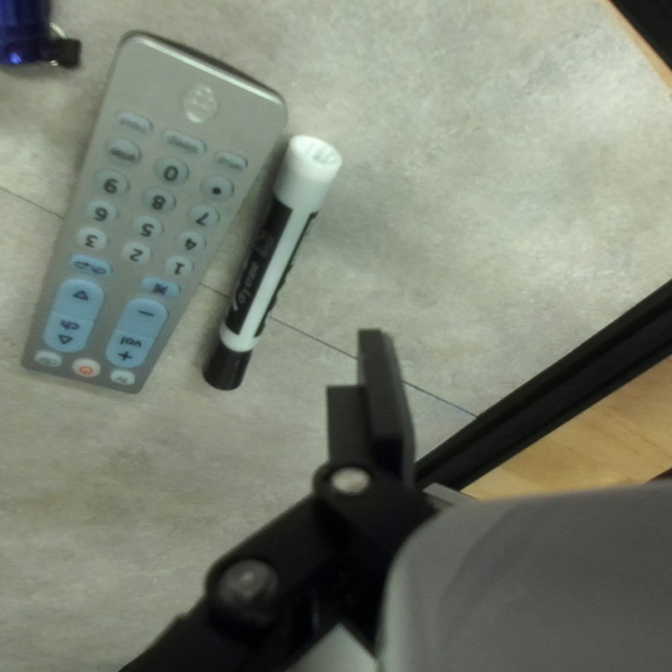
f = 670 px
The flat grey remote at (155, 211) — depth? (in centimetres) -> The depth is 21.2cm.
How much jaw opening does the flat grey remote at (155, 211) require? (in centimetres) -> About 4.8cm.
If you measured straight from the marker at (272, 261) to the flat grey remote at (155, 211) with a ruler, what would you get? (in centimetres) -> About 4.7cm apart.
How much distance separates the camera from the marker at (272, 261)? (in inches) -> Somewhere near 9.6in.
